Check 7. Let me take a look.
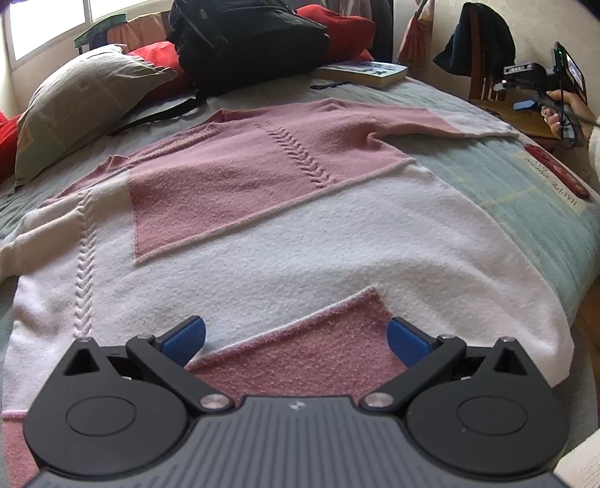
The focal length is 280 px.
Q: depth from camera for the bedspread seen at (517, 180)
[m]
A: 0.282 m.
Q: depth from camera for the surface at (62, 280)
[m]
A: 0.182 m.
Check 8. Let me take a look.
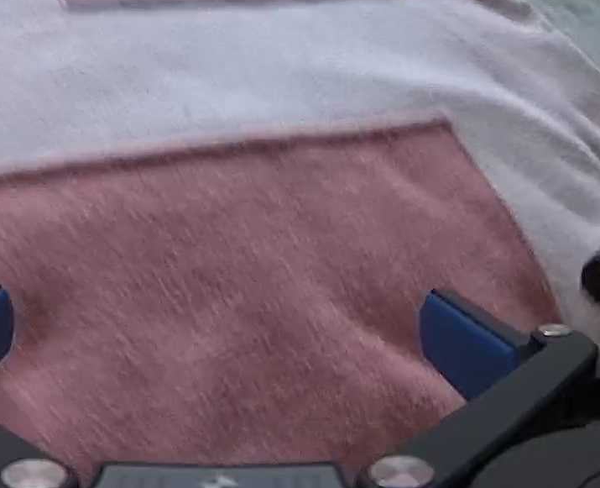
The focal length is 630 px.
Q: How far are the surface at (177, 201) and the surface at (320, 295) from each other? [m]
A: 0.055 m.
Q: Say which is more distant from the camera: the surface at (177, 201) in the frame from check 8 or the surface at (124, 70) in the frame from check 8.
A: The surface at (124, 70) in the frame from check 8.
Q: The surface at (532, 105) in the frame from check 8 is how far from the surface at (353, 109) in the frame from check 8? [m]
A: 0.108 m.
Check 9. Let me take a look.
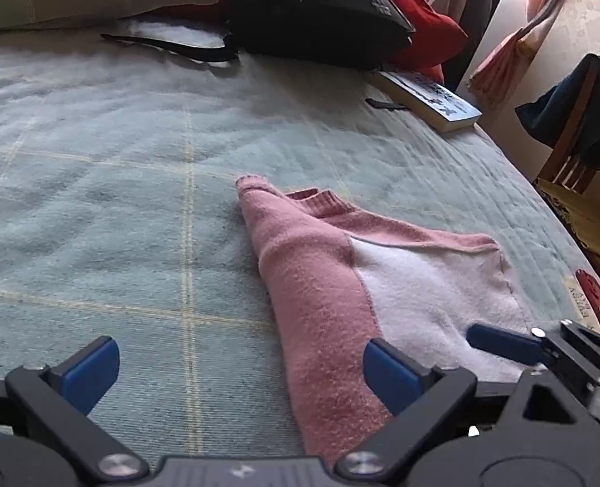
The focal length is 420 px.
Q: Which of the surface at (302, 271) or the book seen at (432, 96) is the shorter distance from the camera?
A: The surface at (302, 271).
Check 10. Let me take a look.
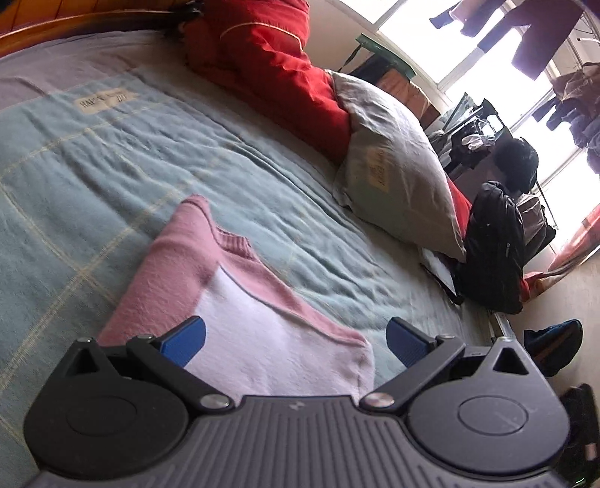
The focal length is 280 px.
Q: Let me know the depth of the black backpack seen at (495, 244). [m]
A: 0.696 m.
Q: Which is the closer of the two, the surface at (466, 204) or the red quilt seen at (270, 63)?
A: The red quilt seen at (270, 63).
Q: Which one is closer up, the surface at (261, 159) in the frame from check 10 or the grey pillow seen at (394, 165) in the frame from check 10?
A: The surface at (261, 159) in the frame from check 10.
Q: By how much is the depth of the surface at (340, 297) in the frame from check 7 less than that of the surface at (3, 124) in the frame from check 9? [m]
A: 0.142 m.
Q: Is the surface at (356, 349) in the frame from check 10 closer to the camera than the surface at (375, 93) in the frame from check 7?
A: Yep.
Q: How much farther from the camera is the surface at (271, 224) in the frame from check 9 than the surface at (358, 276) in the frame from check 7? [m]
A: 0.114 m.
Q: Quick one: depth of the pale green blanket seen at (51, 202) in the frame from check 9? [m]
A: 0.265 m.
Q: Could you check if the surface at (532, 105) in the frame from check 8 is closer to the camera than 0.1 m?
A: Nope.
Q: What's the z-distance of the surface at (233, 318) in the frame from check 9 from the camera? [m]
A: 0.259 m.
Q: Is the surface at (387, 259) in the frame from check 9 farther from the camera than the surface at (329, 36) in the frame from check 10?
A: Nope.
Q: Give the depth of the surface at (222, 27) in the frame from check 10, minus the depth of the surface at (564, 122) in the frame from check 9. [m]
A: -0.662 m.
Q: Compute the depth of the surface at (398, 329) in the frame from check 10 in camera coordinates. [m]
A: 0.126 m.
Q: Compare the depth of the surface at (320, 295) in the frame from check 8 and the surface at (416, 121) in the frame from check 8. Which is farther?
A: The surface at (416, 121) in the frame from check 8.
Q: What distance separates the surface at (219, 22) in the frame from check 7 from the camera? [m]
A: 0.420 m.
